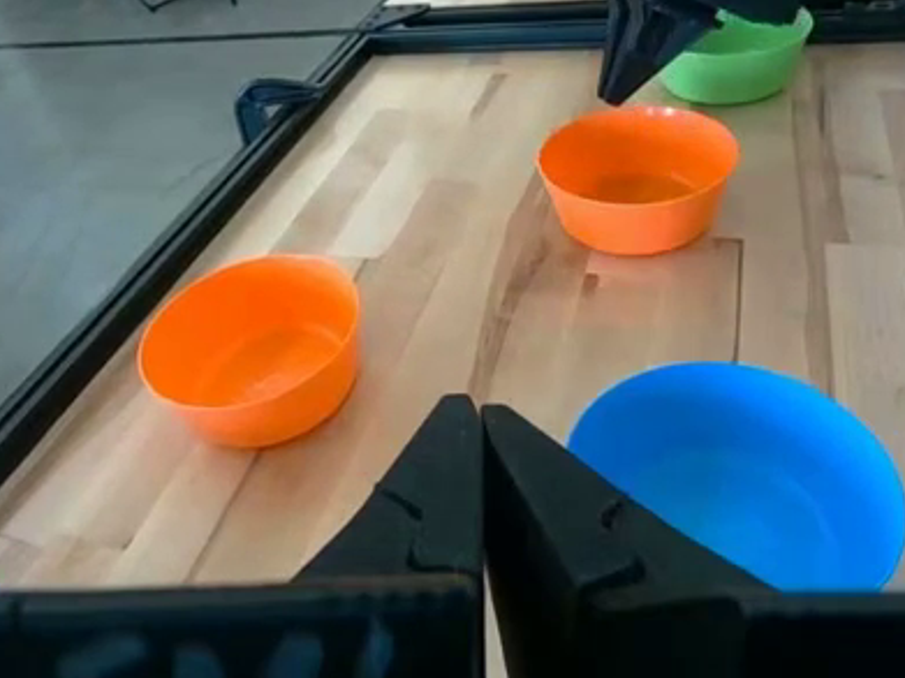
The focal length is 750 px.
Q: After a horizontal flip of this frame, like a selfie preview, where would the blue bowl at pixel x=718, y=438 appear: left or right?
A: left
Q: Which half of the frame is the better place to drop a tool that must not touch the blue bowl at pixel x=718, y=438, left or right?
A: left
